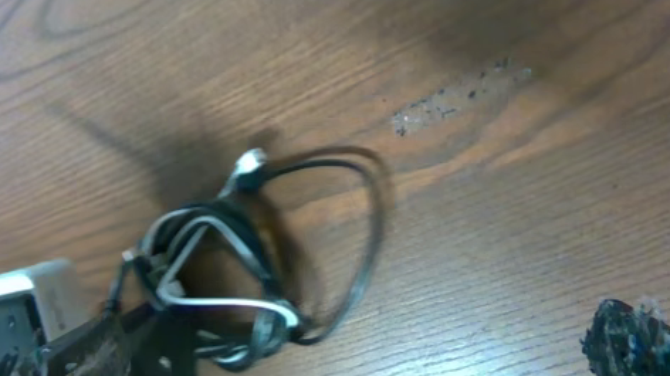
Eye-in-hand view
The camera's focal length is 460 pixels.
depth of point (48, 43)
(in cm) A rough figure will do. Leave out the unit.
39
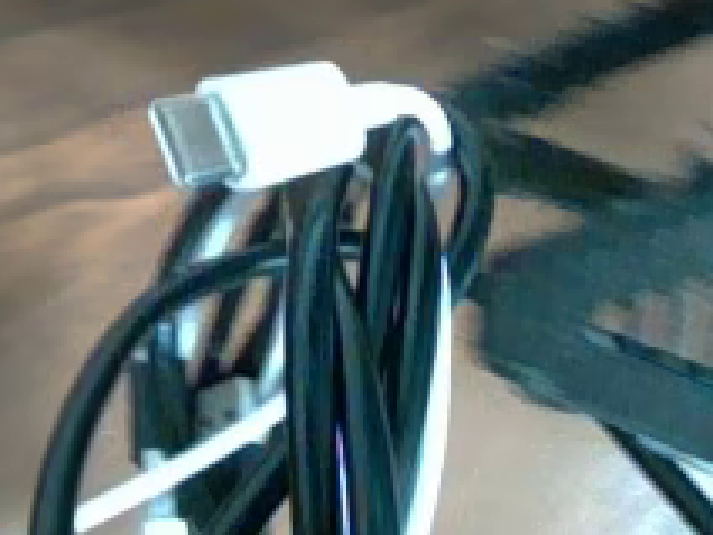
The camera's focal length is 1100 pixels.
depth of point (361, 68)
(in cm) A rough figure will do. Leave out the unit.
33
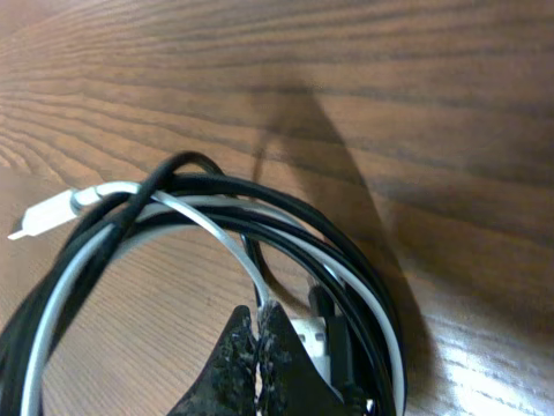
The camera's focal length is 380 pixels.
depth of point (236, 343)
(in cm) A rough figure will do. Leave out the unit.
7
